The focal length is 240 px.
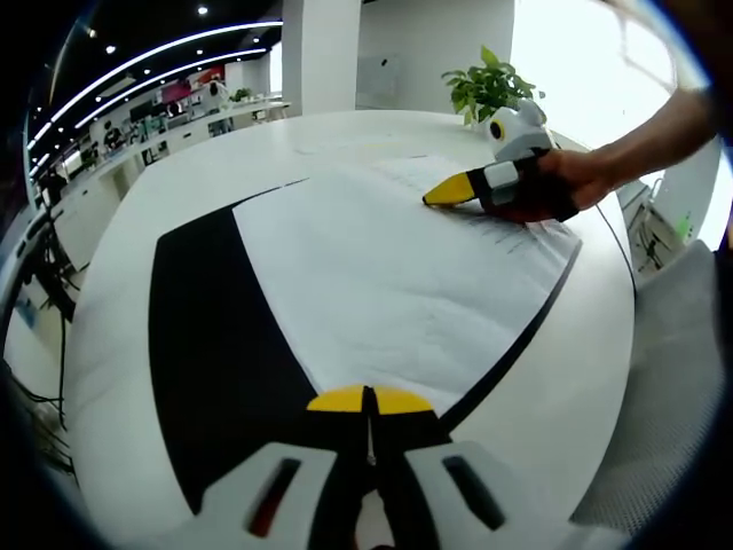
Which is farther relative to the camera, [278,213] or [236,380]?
[278,213]

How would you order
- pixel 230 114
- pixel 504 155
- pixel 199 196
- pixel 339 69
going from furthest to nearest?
pixel 339 69 > pixel 230 114 > pixel 199 196 > pixel 504 155

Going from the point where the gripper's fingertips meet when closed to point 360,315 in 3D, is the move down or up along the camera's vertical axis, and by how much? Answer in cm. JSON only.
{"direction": "up", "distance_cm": 3.2}

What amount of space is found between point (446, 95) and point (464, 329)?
2.907m

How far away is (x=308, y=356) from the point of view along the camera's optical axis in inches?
5.22

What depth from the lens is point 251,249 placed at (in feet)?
0.659

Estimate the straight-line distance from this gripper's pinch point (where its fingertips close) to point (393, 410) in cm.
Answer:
3.6

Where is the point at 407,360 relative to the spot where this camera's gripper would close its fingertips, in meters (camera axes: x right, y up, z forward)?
(0.019, 0.009, 0.017)

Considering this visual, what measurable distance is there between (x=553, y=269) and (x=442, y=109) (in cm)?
282.6

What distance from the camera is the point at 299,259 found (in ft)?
0.628

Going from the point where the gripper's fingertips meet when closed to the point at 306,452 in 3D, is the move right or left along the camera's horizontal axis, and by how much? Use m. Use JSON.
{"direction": "left", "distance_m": 0.021}

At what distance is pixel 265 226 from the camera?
0.742ft

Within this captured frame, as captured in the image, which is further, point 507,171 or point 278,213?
point 278,213

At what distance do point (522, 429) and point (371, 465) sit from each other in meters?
0.091

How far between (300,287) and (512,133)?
0.877 feet

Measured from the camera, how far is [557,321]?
0.156m

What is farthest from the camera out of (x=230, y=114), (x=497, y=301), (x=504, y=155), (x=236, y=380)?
(x=230, y=114)

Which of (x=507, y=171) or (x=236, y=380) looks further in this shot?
(x=507, y=171)

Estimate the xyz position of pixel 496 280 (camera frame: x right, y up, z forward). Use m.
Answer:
(0.104, -0.004, 0.177)

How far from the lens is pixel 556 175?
0.187m

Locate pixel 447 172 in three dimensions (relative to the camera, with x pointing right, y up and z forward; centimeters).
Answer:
(12.3, 16.1, 34.2)

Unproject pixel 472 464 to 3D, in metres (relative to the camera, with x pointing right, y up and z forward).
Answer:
(0.029, -0.052, 0.046)

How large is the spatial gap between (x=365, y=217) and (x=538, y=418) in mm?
227

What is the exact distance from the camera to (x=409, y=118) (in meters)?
0.842

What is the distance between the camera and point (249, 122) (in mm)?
3620

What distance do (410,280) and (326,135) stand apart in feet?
1.670

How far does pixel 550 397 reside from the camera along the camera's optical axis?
11.2cm
